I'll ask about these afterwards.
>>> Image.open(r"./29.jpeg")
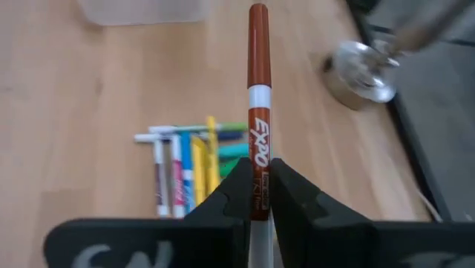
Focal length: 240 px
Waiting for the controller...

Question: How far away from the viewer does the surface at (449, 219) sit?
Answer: That's 37 cm.

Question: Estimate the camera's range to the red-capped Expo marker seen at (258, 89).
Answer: Its depth is about 11 cm.

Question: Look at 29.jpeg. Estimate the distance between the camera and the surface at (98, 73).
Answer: I'd say 30 cm.

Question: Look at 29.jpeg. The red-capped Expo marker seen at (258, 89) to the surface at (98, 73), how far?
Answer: It's about 27 cm.

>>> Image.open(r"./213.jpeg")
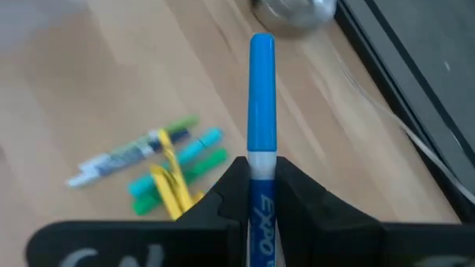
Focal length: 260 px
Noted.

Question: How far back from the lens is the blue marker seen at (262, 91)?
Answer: Its depth is about 10 cm.

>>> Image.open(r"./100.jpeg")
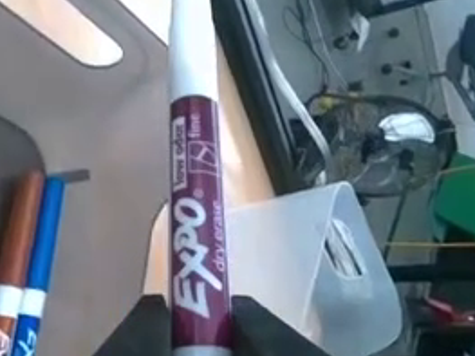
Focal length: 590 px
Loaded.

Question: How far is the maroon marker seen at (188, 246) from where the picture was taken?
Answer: Approximately 10 cm.

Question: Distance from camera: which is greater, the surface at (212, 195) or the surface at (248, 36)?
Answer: The surface at (248, 36) is further.

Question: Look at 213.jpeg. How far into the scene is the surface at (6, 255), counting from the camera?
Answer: 25 cm from the camera.

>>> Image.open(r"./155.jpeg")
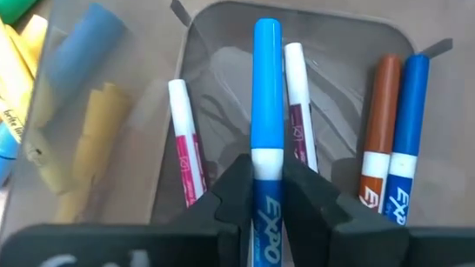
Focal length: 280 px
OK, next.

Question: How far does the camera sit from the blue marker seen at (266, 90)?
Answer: About 10 cm from the camera.

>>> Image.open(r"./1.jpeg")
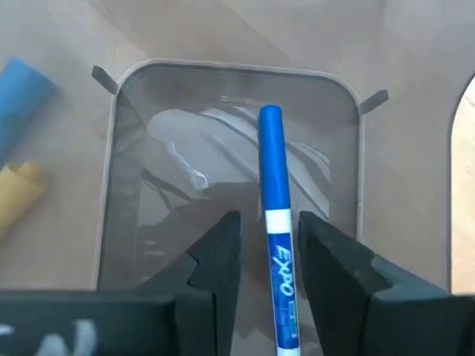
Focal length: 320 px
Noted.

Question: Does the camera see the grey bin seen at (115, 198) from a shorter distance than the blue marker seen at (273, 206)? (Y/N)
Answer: N

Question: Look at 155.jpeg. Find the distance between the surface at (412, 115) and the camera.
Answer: Roughly 13 cm from the viewpoint.

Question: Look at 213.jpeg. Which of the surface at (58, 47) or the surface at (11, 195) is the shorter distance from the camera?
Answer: That would be the surface at (11, 195).

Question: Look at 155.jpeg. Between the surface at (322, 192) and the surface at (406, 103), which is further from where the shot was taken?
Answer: Looks like the surface at (406, 103).

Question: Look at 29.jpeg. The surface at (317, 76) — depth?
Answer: Around 42 cm.

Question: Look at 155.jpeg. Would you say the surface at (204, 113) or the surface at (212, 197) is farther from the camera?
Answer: My answer is the surface at (204, 113).

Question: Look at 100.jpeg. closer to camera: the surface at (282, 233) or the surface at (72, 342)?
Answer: Closer: the surface at (72, 342)

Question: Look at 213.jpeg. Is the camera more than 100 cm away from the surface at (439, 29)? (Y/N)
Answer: Y

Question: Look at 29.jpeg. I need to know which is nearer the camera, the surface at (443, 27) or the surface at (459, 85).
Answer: I'd say the surface at (443, 27).

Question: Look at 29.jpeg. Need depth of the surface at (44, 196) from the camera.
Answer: Somewhere near 24 cm.

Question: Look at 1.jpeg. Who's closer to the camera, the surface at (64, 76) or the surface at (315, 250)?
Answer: The surface at (315, 250) sits closer.

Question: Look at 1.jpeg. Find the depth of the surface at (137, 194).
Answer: I'd say 15 cm.

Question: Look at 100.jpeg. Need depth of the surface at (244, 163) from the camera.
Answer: Roughly 41 cm.

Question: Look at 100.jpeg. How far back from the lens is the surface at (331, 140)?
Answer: About 283 cm.

